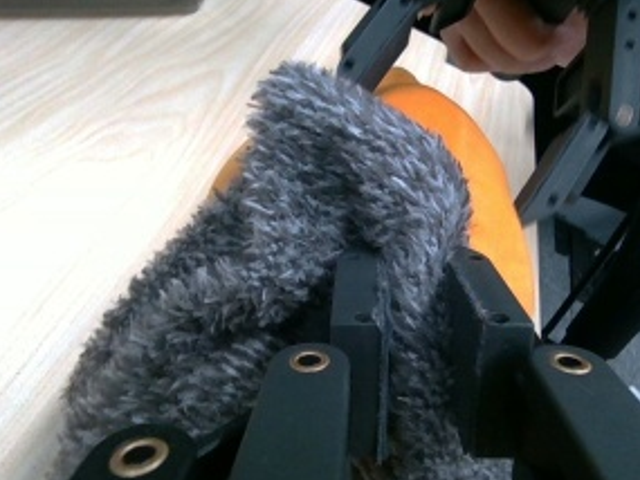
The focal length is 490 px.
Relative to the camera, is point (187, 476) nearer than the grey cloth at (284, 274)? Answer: Yes
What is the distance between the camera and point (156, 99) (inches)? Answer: 11.5
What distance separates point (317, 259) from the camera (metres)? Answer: 0.088
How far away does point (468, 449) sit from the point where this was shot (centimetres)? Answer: 7.5
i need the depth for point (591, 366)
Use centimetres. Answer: 6.4
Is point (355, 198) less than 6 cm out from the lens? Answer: No
